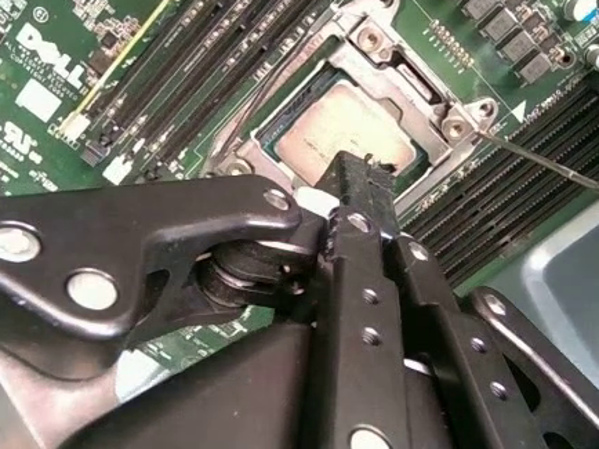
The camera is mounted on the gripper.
1. Tell me how far into the scene the spot at pixel (37, 43) sits, measured from the camera. Reply in plain English.
In this image, the depth of the spot at pixel (37, 43) is roughly 19.6cm.
2. Tell me how far into the scene the spot at pixel (363, 283) sits, measured from the camera. Reply in plain English.
In this image, the depth of the spot at pixel (363, 283) is roughly 9.8cm.
3. Tell me how far into the scene the spot at pixel (530, 239) sits, measured from the camera. Reply in plain English.
In this image, the depth of the spot at pixel (530, 239) is roughly 22.9cm.
4. Tell me how far into the scene the spot at pixel (111, 78) sits, measured from the camera. Reply in plain English.
In this image, the depth of the spot at pixel (111, 78) is roughly 19.4cm.
5. Tell me how far into the scene the spot at pixel (58, 3) sits, measured from the camera. Reply in plain English.
In this image, the depth of the spot at pixel (58, 3) is roughly 18.9cm.
6. Tell me how far into the scene the spot at pixel (576, 380) sits, measured from the camera. Reply in plain English.
In this image, the depth of the spot at pixel (576, 380) is roughly 10.4cm.
7. Please report the distance between the lens and the spot at pixel (463, 116). Reply in plain English.
Looking through the camera, the spot at pixel (463, 116) is about 19.8cm away.
8. Any idea how far the spot at pixel (37, 43) is from the spot at pixel (463, 116)? Reply in plain English.
Between the spot at pixel (37, 43) and the spot at pixel (463, 116), the distance is 15.6cm.
